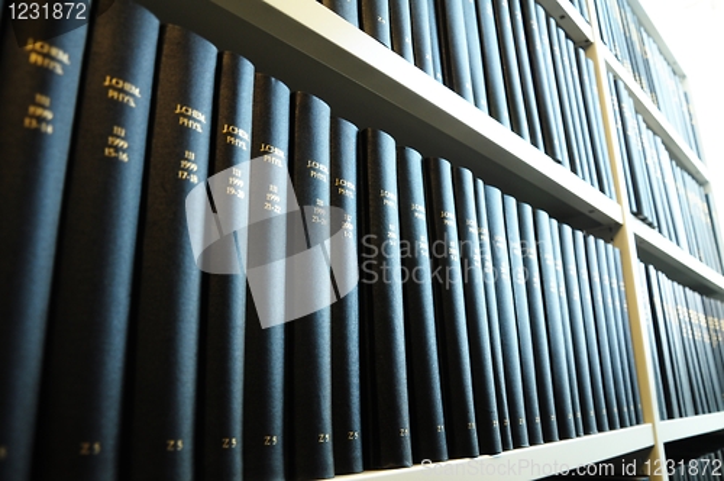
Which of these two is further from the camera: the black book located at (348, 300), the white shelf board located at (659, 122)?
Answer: My answer is the white shelf board.
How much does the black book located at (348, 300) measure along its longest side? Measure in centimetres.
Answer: Approximately 30.2 centimetres.
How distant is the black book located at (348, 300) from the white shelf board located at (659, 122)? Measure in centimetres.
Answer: 93.4 centimetres
